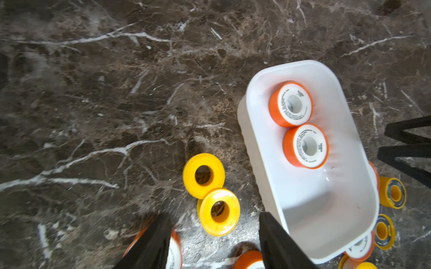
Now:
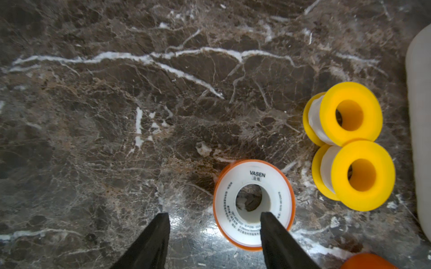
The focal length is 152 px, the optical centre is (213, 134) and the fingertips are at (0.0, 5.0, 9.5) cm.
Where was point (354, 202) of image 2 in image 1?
[218, 231]
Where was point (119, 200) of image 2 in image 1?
out of view
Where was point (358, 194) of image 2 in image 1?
[219, 224]
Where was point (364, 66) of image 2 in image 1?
[216, 129]
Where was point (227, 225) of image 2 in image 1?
out of view
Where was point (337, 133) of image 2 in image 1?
[198, 190]
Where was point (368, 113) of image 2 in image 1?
[216, 171]
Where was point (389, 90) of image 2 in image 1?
[235, 140]
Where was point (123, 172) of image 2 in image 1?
out of view
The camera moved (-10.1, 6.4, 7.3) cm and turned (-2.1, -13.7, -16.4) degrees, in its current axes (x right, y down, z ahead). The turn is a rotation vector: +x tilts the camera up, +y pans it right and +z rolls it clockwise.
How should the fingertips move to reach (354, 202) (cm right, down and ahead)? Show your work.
Match in image 1: (218, 231)
Lens distortion: small
Without the rotation = (218, 231) rotated by (2.1, 13.7, 16.4) degrees = (227, 227)
Parallax in x = 227 - 354 = -127 px
Pixels from centre = 227 - 213 = 14 px
Depth = (focal length * move right - pixels from centre * move ahead) / parallax = (152 * (-10.1) - 14 * 7.3) / (-127) = (-1535.2 - 102.2) / (-127) = -1637.4 / (-127) = 12.9 cm
Right of the camera ~ 12.0 cm
Down from the camera ~ 5.5 cm
From the fingertips = (right, down, depth) - fingertips = (12.0, 5.5, 12.9) - (0.0, 5.0, 9.5) = (12.0, 0.5, 3.4) cm
Would the fingertips close on that exact spot? no
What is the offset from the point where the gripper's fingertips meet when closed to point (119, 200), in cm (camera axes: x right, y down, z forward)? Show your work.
Match in image 1: out of view, so can't triangulate
Estimated depth ~ 15.4 cm
Right of the camera ~ -9.6 cm
Down from the camera ~ 6.3 cm
From the fingertips = (right, down, depth) - fingertips = (-9.6, 6.3, 15.4) - (0.0, 5.0, 9.5) = (-9.6, 1.3, 5.9) cm
Would the fingertips close on that exact spot? no
